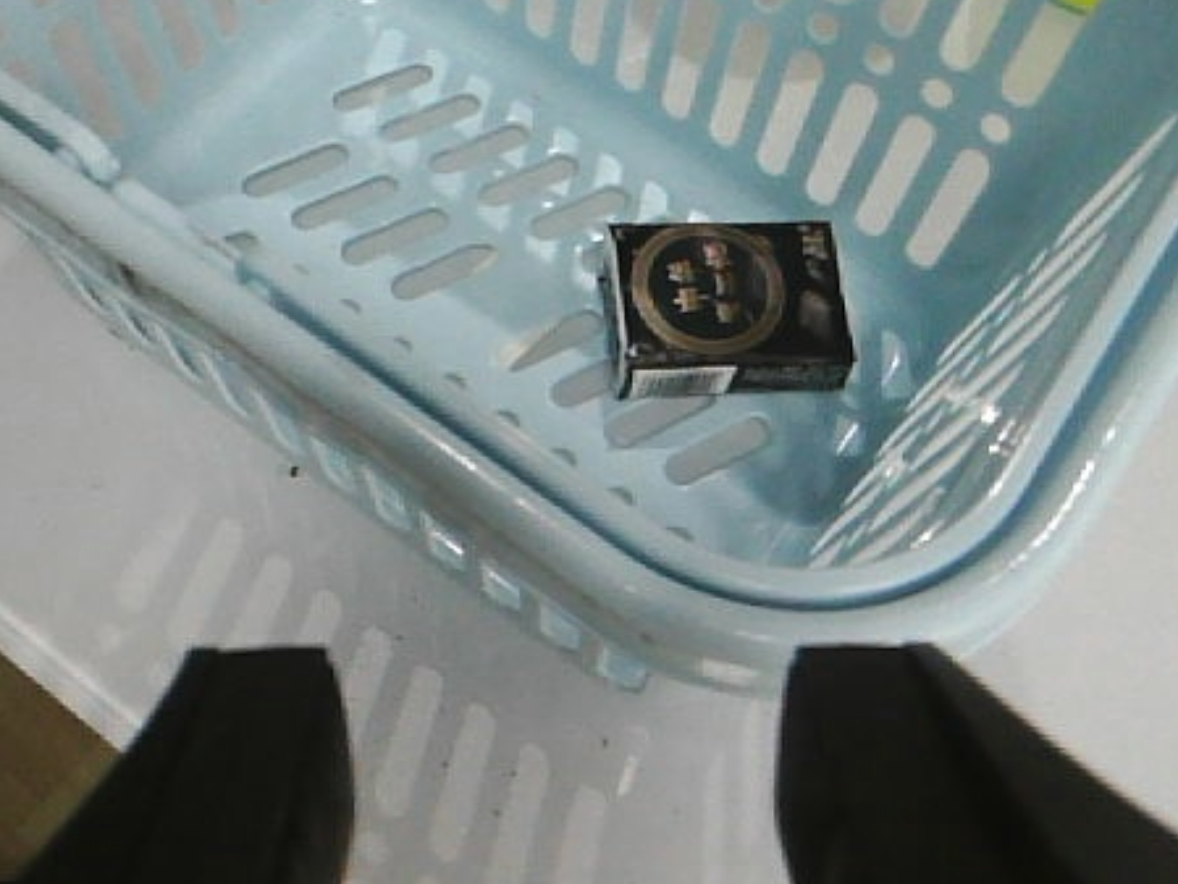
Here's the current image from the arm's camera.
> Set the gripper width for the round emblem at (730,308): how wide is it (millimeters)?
47 mm
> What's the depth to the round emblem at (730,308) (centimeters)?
39.9 cm
